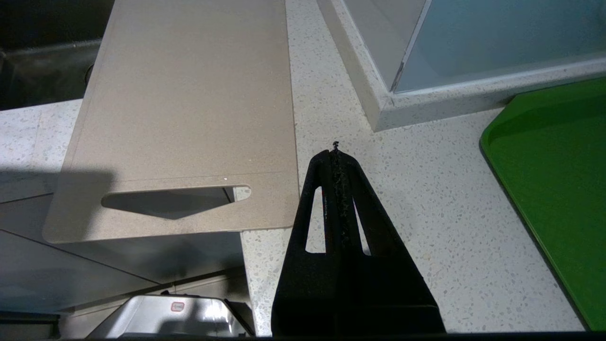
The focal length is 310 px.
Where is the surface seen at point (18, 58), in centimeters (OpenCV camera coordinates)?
(-62.3, -24.8, 66.8)

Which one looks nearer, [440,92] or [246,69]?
[440,92]

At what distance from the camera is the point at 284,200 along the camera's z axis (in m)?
0.324

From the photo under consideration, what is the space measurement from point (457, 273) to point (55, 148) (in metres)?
0.463

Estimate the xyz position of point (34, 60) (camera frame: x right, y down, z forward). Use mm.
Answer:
(-589, -244, 669)

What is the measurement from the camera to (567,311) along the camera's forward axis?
27.6cm

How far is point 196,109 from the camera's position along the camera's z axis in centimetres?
37.9

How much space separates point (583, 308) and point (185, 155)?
1.370 ft

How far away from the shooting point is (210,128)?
366mm

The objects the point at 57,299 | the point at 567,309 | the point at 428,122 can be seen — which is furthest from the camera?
the point at 57,299

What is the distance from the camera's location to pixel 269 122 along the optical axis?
370 millimetres

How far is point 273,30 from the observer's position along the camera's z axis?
0.439m

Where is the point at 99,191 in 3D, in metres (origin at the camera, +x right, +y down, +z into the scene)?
(-0.218, 0.022, 0.326)

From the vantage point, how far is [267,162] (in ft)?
1.134

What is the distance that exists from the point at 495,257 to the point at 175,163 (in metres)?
0.349

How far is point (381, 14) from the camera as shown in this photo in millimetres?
302

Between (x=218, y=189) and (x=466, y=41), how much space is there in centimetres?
28.6

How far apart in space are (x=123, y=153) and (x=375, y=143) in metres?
0.292

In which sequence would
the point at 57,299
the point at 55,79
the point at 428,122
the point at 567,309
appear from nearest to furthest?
the point at 567,309, the point at 428,122, the point at 55,79, the point at 57,299

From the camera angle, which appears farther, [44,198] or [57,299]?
[57,299]

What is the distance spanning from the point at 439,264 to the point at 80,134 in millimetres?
425

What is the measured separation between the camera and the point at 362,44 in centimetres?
35.4
